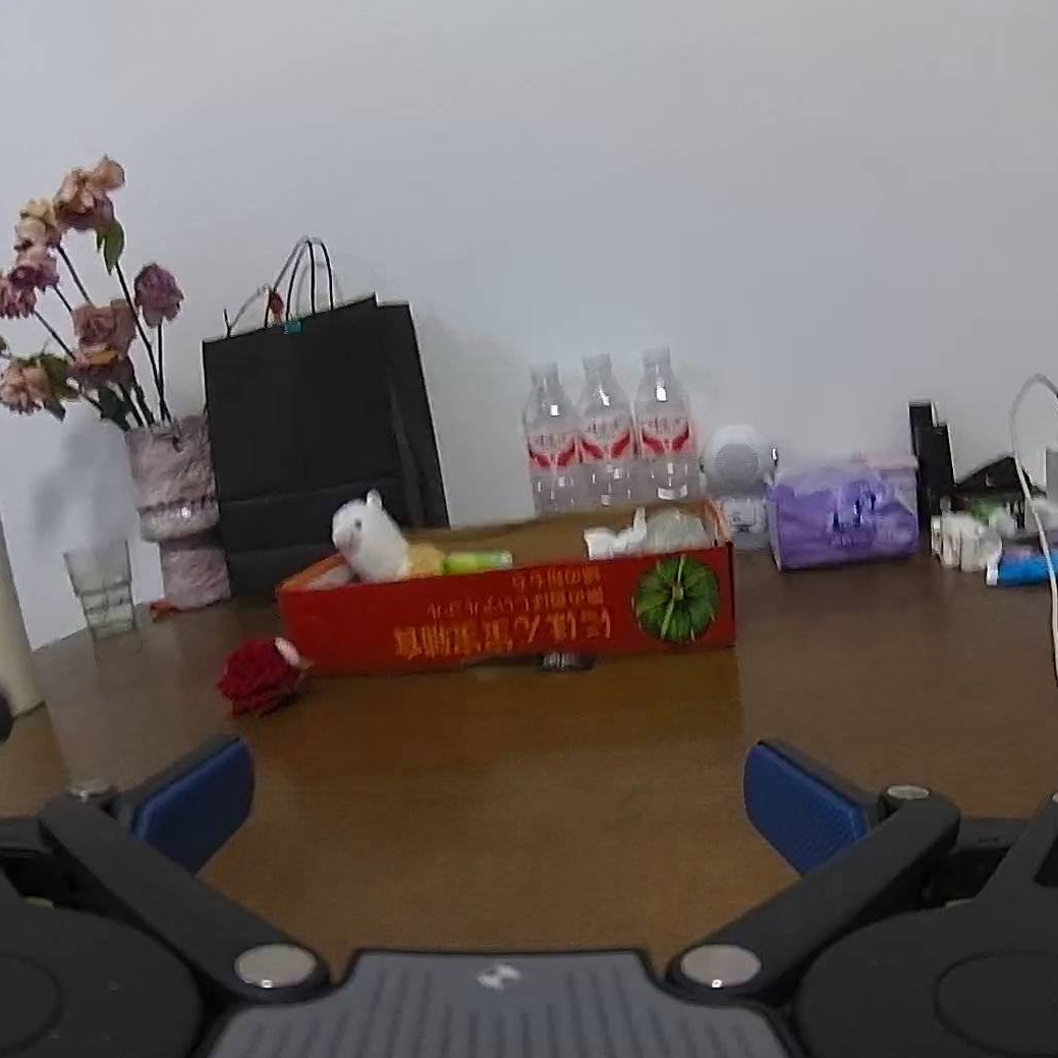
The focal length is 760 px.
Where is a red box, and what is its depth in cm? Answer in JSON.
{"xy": [553, 601], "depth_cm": 49.6}
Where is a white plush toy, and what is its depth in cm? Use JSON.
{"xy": [367, 536], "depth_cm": 63.2}
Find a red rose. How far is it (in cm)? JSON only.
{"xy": [259, 678], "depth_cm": 48.1}
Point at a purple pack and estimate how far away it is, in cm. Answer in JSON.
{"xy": [853, 508], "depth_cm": 63.0}
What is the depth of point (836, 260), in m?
0.742
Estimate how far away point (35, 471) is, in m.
1.052
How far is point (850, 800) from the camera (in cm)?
9.7
